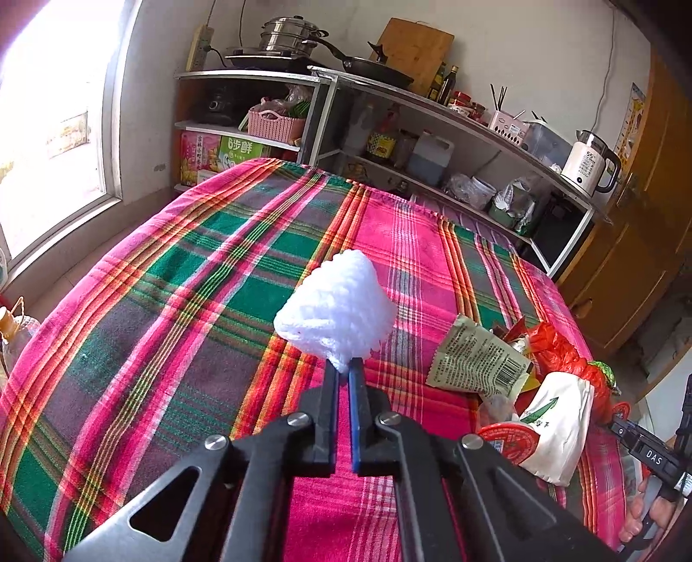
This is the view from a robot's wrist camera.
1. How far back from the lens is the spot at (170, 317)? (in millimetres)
145 millimetres.
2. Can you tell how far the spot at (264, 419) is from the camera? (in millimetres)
123 millimetres.
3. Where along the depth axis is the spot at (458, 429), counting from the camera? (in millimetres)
145 millimetres.
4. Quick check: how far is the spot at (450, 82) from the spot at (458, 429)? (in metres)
1.283 metres.
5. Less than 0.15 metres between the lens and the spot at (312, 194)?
No.
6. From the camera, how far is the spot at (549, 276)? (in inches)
31.7 inches.
